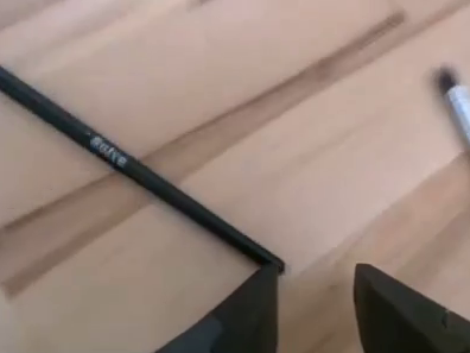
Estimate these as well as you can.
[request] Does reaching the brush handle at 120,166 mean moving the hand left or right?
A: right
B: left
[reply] B: left
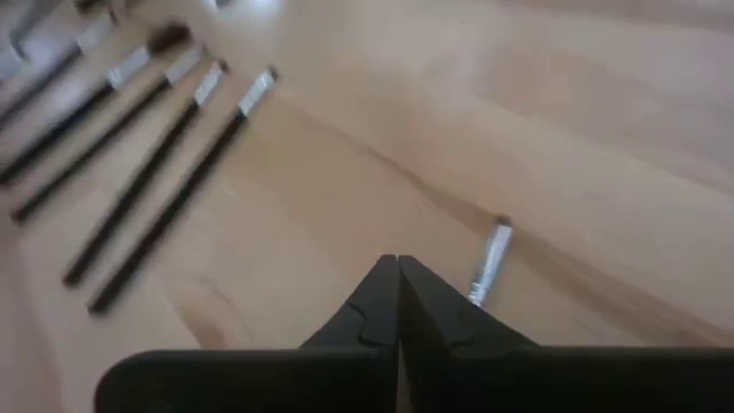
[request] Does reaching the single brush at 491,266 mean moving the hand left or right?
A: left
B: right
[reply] B: right
